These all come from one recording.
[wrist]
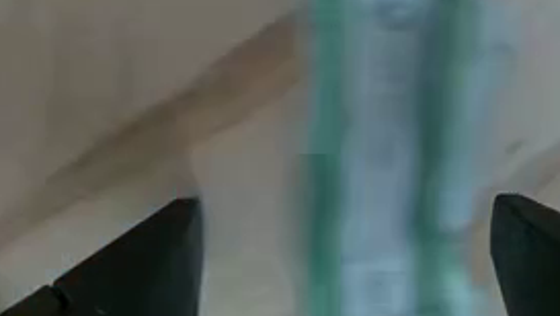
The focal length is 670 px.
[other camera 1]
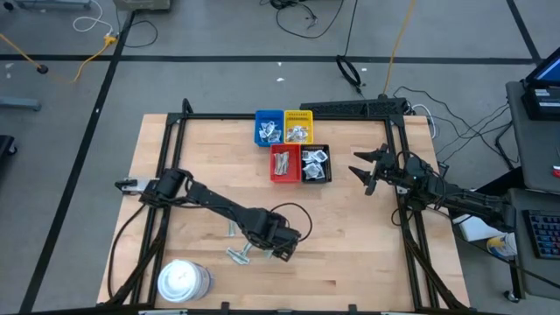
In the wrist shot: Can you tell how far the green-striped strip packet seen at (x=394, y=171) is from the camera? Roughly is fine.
around 11 centimeters
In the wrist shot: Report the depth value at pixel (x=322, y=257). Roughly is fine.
around 12 centimeters
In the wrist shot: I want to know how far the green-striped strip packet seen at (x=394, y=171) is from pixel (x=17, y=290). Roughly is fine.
around 7 centimeters
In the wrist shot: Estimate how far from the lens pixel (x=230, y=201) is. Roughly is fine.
around 11 centimeters
